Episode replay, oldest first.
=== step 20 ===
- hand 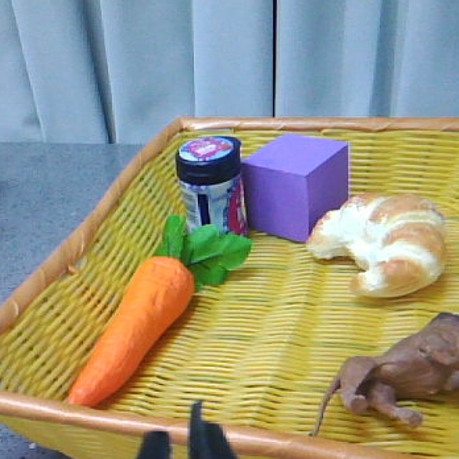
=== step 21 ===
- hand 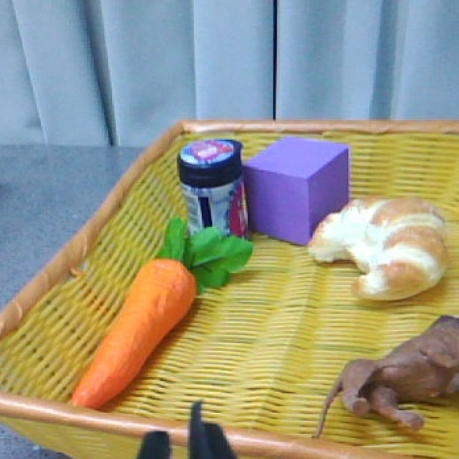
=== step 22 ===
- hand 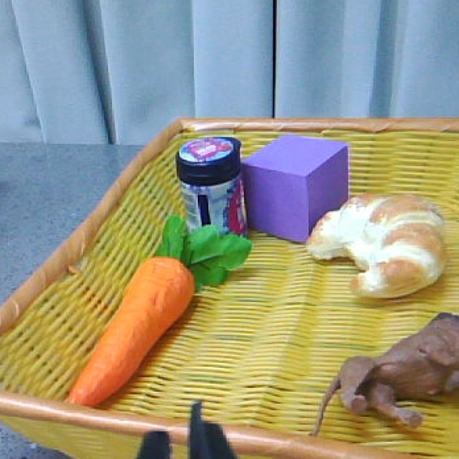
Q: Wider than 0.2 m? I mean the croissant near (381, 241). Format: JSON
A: {"estimate": false}
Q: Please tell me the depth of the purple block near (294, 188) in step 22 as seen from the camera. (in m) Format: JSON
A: {"estimate_m": 0.486}
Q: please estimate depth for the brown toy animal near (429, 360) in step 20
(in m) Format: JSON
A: {"estimate_m": 0.333}
